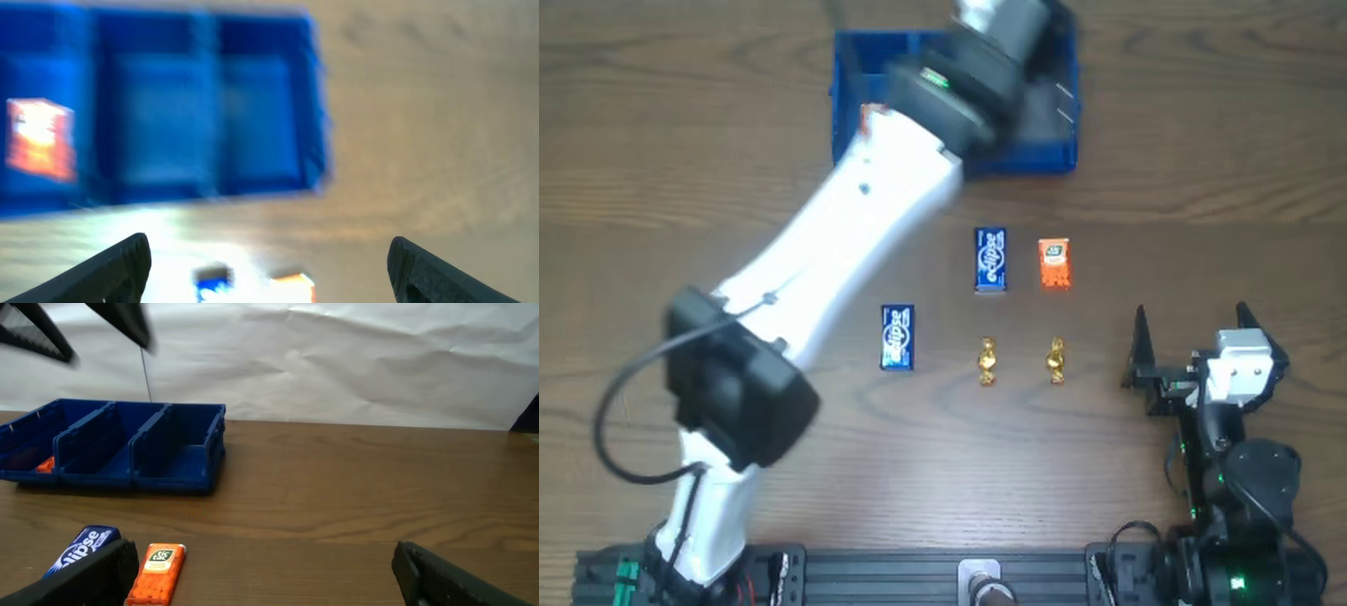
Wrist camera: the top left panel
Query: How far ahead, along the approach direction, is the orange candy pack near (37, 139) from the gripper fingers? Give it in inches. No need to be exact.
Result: 6
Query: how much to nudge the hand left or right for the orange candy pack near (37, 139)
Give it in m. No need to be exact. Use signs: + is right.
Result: -0.21
